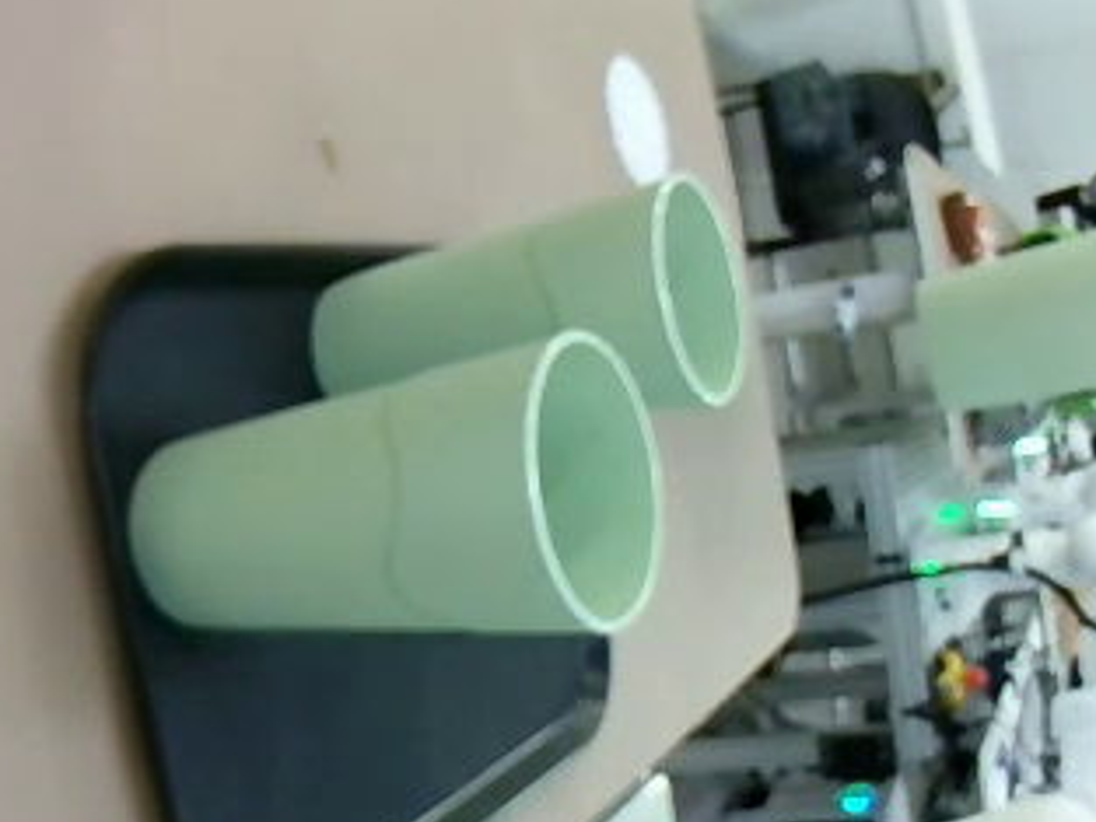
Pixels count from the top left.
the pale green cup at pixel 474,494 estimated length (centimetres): 17.3
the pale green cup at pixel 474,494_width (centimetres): 7.1
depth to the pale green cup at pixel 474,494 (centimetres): 33.3
